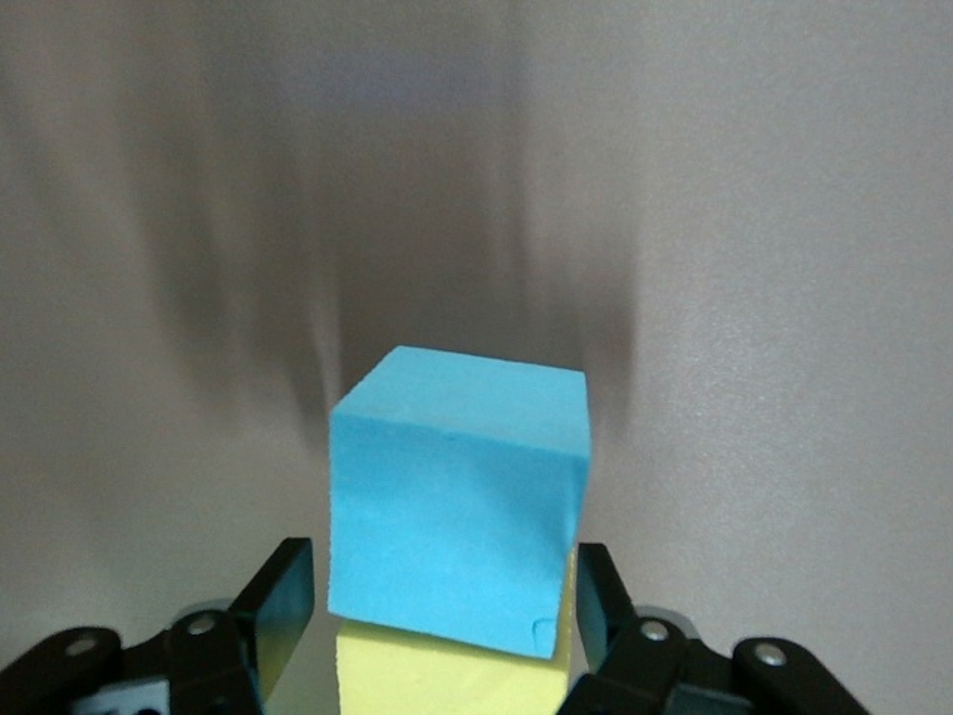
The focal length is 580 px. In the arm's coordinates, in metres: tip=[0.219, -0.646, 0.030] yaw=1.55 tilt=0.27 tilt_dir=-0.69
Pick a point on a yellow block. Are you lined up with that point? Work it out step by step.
Yellow block: pixel (395, 671)
Going straight down, the gripper lands at: (444, 582)
Offset right in the image ≈ -0.008 m
Offset up in the image ≈ -0.010 m
Image right, in the arm's axes = (cos(yaw), sin(yaw)) = (cos(1.55), sin(1.55)) = (0.021, 1.000)
Image up, in the arm's axes = (-sin(yaw), cos(yaw)) = (-1.000, 0.021)
Move = offset right × image right + offset up × image up = -0.008 × (0.021, 1.000) + (-0.010) × (-1.000, 0.021) = (0.010, -0.008) m
Goal = tip + move = (0.219, -0.646) + (0.010, -0.008) = (0.229, -0.654) m
Distance to move = √(0.010² + (-0.008)²) = 0.013 m
Lined up (within 0.02 m)? 0.013 < 0.02, so yes
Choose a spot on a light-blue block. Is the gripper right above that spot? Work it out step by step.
Light-blue block: pixel (462, 450)
Going straight down, the gripper lands at: (444, 582)
Offset right in the image ≈ 0.011 m
Offset up in the image ≈ 0.052 m
Image right, in the arm's axes = (cos(yaw), sin(yaw)) = (cos(1.55), sin(1.55)) = (0.021, 1.000)
Image up, in the arm's axes = (-sin(yaw), cos(yaw)) = (-1.000, 0.021)
Move = offset right × image right + offset up × image up = 0.011 × (0.021, 1.000) + 0.052 × (-1.000, 0.021) = (-0.052, 0.012) m
Goal = tip + move = (0.219, -0.646) + (-0.052, 0.012) = (0.167, -0.634) m
Distance to move = √((-0.052)² + 0.012²) = 0.053 m
Lined up (within 0.02 m)? 0.053 ≥ 0.02, so no
